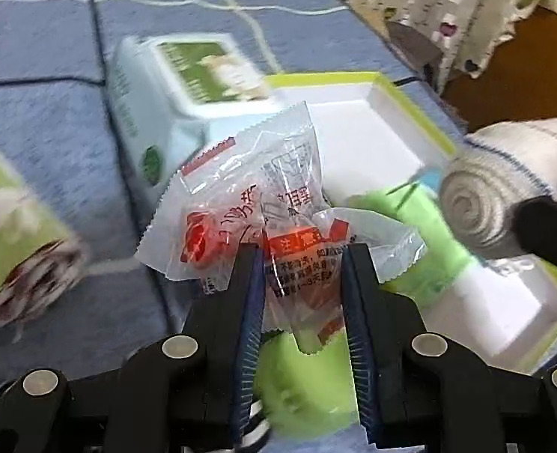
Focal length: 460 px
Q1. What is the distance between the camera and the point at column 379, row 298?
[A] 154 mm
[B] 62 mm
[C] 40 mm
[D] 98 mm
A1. D

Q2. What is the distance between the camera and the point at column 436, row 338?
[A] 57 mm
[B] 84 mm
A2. B

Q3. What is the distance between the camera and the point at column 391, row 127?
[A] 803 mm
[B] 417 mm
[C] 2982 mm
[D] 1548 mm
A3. B

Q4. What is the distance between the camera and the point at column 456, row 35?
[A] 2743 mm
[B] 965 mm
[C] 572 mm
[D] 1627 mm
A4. B

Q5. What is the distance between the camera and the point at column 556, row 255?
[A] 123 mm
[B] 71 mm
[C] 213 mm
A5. A

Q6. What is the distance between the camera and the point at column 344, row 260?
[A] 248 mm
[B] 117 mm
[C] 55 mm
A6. B

